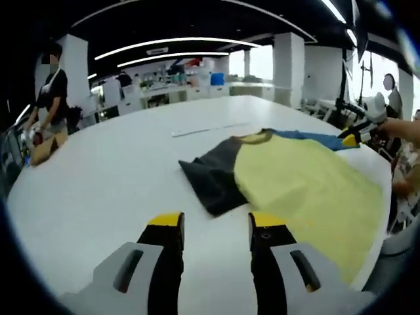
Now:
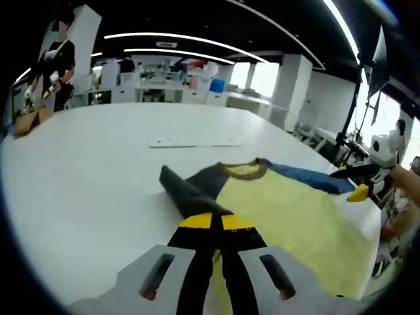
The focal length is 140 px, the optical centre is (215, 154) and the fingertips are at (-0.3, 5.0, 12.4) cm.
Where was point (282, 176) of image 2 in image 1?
[286, 138]
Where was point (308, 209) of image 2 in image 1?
[311, 158]
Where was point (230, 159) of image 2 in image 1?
[240, 133]
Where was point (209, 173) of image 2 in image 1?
[225, 144]
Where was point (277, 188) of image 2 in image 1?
[283, 146]
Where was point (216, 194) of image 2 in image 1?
[235, 157]
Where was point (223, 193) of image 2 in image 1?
[239, 155]
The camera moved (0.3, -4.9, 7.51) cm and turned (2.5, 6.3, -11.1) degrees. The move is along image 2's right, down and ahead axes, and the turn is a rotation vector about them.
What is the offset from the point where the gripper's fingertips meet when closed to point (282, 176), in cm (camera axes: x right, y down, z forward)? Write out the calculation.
Match in image 1: (286, 138)
Lens distortion: too large to triangulate
Depth by eye: about 32.7 cm
Right of the camera: about 17.1 cm
Down from the camera: about 5.7 cm
From the fingertips = (right, down, depth) - fingertips = (17.1, 5.7, 32.7) - (-0.3, 5.0, 12.4) = (17.4, 0.7, 20.3) cm
Between the fingers? no
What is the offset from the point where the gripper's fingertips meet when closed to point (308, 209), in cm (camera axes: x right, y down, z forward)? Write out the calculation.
Match in image 1: (311, 158)
Lens distortion: too large to triangulate
Depth by eye: about 23.5 cm
Right of the camera: about 19.9 cm
Down from the camera: about 11.8 cm
From the fingertips = (right, down, depth) - fingertips = (19.9, 11.8, 23.5) - (-0.3, 5.0, 12.4) = (20.2, 6.8, 11.1) cm
Between the fingers? no
